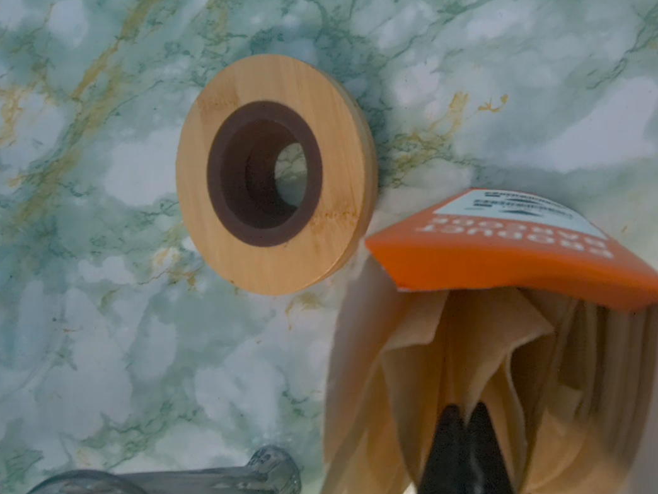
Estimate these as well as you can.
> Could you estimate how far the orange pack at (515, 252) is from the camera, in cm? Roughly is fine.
7 cm.
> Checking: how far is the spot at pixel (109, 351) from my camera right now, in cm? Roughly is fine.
31 cm.
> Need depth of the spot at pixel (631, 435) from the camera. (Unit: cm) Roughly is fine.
7 cm.
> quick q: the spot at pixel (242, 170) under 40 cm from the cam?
Yep.
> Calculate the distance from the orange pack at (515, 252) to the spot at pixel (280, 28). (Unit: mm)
195 mm.
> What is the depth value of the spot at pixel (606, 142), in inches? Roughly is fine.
6 in.
